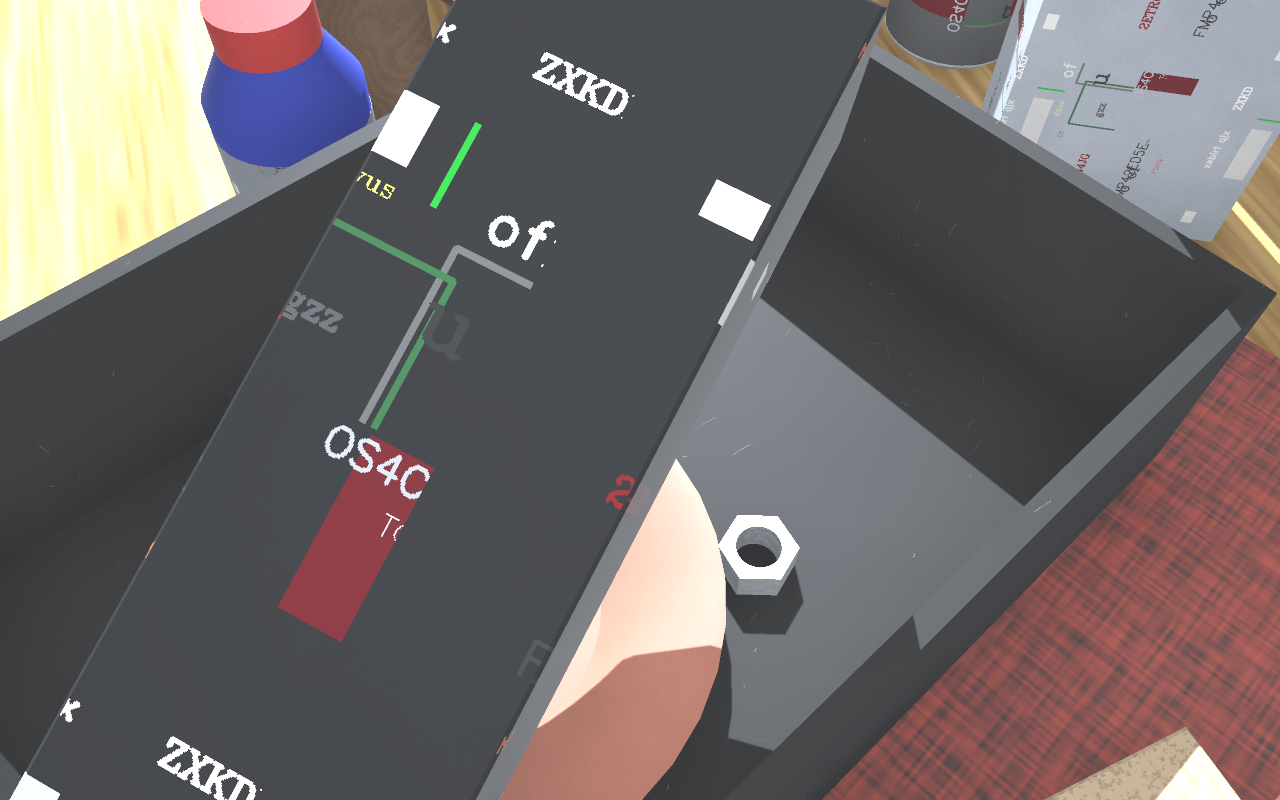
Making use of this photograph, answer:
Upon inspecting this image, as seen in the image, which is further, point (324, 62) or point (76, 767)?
point (324, 62)

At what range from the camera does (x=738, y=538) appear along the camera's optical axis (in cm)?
30.3

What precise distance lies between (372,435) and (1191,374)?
0.619 ft

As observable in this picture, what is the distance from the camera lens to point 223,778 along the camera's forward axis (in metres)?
0.181

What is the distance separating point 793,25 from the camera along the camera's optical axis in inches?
7.52

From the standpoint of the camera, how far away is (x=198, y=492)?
0.187 m

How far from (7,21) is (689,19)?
1.250 feet

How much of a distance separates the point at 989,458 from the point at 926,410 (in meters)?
0.024

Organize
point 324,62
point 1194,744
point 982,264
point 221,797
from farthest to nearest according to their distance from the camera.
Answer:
point 982,264 > point 324,62 > point 1194,744 > point 221,797

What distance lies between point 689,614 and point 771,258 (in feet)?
0.340

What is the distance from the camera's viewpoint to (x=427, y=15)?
379 millimetres

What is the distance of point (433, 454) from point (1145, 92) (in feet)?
0.883

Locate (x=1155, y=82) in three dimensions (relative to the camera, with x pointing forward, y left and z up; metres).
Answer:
(0.339, -0.159, 0.098)

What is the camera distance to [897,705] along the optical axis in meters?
0.257

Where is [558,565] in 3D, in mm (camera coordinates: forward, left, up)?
(182, 13, -27)

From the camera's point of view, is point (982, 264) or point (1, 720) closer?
point (1, 720)

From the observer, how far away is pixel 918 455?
0.329 meters

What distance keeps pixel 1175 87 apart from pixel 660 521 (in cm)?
20.9

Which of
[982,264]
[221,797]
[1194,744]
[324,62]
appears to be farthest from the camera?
[982,264]

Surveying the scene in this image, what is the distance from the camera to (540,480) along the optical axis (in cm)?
18.4

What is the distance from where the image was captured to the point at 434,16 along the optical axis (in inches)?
17.94

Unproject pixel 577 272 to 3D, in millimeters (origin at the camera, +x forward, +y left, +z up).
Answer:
(188, 11, 22)
